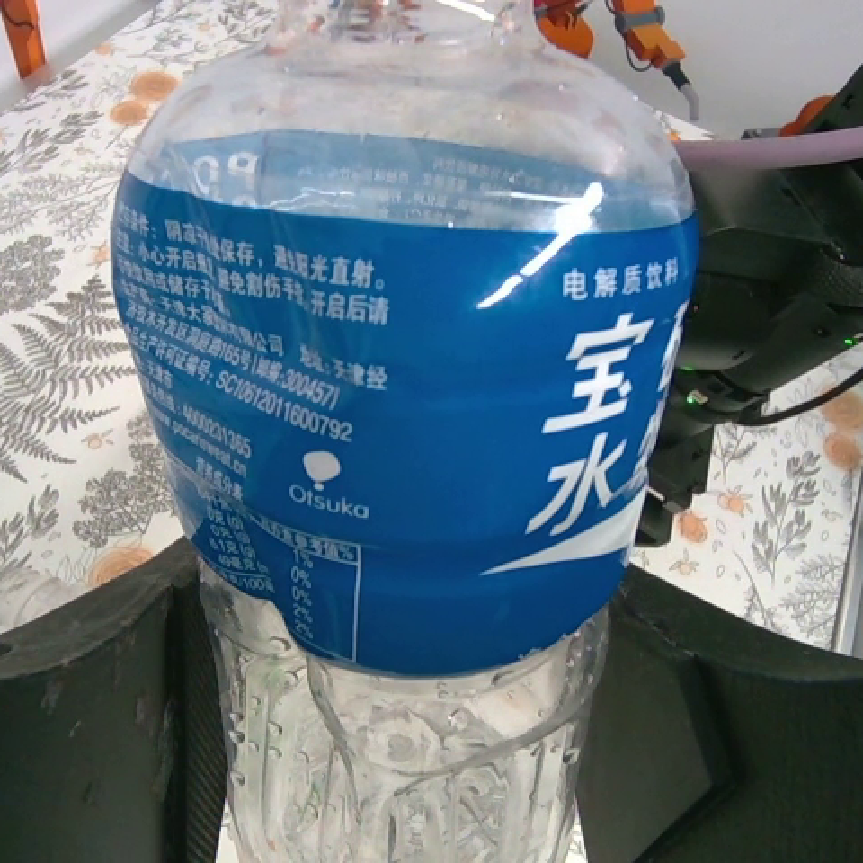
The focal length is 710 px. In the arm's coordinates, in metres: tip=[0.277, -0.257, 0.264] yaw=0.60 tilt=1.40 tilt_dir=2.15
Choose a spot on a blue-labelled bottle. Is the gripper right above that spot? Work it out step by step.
Blue-labelled bottle: pixel (398, 398)
Where the gripper would land: (396, 521)
Error right in the picture ≈ -0.009 m
Error up in the picture ≈ -0.028 m, after correcting for the viewing angle (in raw pixels, the point is above the landing spot)
Picture right, in the arm's axes = (cos(yaw), sin(yaw)) = (cos(0.60), sin(0.60)) = (0.825, 0.565)
Picture up, in the arm's axes = (-sin(yaw), cos(yaw)) = (-0.565, 0.825)
Move = error right * picture right + error up * picture up = -0.009 * (0.825, 0.565) + (-0.028) * (-0.565, 0.825) = (0.008, -0.028) m
Goal = tip + move = (0.277, -0.257) + (0.008, -0.028) = (0.285, -0.285) m
Length of the move = sqrt(0.008^2 + (-0.028)^2) = 0.029 m
Lined up (within 0.02 m)? 0.029 >= 0.02, so no
